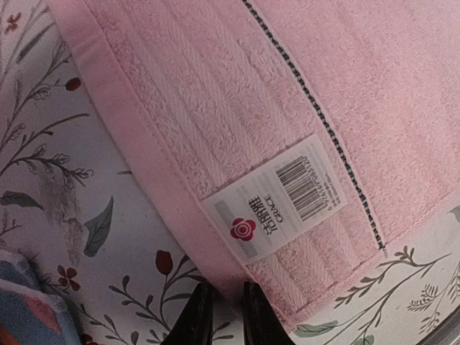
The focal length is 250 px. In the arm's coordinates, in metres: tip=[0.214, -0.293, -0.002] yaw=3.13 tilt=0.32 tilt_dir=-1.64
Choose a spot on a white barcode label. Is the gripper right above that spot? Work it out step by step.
White barcode label: at (277, 198)
Where the gripper would land: (228, 291)
Gap right in the image ≈ 0.019 m
Gap up in the image ≈ 0.040 m
Image right, in the arm's axes = (cos(yaw), sin(yaw)) = (cos(3.13), sin(3.13)) = (-1.000, 0.012)
Image up, in the arm's axes = (-sin(yaw), cos(yaw)) = (-0.012, -1.000)
Move = gap right × image right + gap up × image up = 0.019 × (-1.000, 0.012) + 0.040 × (-0.012, -1.000) = (-0.019, -0.040) m
New position = tip + move = (0.214, -0.293) + (-0.019, -0.040) = (0.195, -0.333) m
Distance to move = √((-0.019)² + (-0.040)²) = 0.044 m
Lined up (within 0.02 m)? 0.044 ≥ 0.02, so no
